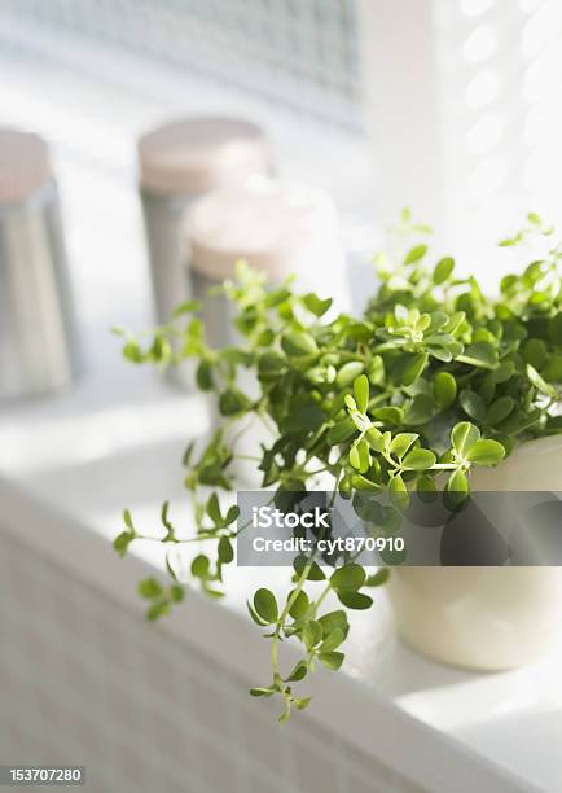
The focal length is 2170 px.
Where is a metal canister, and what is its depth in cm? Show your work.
Location: (268, 249)
Endpoints: (240, 477), (276, 182)
Size in pixels = √((276 − 240)² + (477 − 182)²) = 297 px
Physical size ≈ 15.0 cm
Depth = focal length × physical size ÷ size in pixels = 2170 × 15.0 ÷ 297 = 109.6 cm
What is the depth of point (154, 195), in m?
1.190
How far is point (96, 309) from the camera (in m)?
1.334
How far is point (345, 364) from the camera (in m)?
0.918
